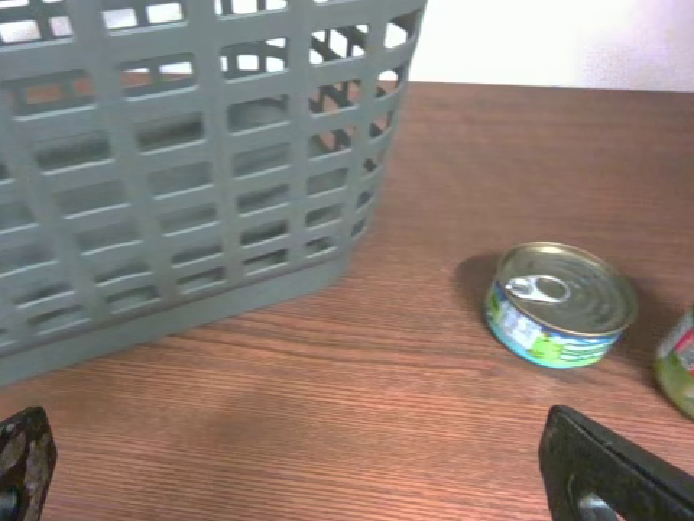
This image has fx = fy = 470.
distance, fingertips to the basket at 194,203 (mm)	142
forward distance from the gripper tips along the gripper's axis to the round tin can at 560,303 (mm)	160
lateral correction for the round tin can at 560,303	right
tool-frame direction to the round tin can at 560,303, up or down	down
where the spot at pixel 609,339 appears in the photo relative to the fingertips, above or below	above
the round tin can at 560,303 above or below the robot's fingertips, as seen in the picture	above
